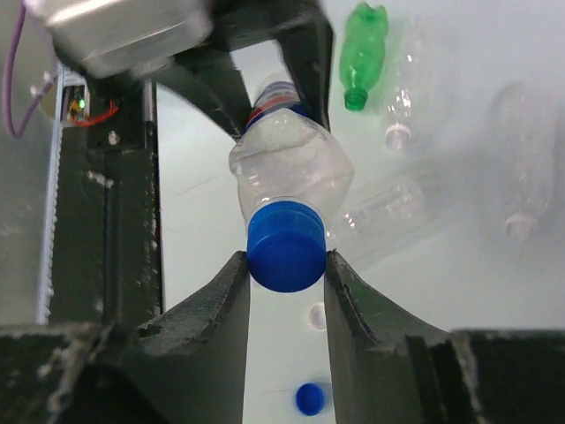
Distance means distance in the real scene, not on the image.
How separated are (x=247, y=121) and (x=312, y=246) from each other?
0.124 metres

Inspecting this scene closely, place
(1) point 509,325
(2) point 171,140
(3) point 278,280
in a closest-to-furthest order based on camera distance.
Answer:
(3) point 278,280, (1) point 509,325, (2) point 171,140

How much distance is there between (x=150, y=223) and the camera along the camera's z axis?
45.9cm

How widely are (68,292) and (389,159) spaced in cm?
41.8

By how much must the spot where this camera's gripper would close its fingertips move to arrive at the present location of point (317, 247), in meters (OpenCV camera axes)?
(0.010, -0.006, -0.017)

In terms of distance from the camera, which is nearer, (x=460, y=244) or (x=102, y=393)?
(x=102, y=393)

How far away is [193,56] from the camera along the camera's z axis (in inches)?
7.28

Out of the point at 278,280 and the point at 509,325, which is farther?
the point at 509,325

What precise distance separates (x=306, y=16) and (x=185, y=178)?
35.8 centimetres

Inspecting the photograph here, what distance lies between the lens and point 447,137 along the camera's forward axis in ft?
1.686

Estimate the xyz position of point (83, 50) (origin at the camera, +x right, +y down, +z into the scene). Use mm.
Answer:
(-59, -48, 112)

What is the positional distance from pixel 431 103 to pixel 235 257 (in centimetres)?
49.0

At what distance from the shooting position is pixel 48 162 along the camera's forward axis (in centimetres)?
48.5

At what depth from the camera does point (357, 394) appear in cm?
7.8

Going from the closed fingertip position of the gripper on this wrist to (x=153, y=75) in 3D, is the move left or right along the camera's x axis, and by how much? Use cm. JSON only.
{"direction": "left", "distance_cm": 6.0}

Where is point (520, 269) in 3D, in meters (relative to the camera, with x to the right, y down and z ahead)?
(0.285, 0.069, 0.446)

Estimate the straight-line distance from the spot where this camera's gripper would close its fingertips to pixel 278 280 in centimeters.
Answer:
1.5

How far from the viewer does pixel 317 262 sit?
0.440ft

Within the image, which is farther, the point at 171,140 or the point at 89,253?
the point at 171,140

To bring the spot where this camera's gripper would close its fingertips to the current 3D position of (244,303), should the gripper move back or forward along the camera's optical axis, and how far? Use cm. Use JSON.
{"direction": "back", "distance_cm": 1.8}

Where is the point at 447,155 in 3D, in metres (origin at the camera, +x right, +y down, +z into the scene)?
(0.220, -0.075, 0.503)

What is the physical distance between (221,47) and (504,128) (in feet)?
1.528

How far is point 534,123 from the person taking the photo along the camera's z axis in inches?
19.95

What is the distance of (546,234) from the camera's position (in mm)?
464

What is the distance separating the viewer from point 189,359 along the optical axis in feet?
0.214

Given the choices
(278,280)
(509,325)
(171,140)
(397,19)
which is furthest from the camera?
(397,19)

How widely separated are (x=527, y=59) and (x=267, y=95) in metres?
0.533
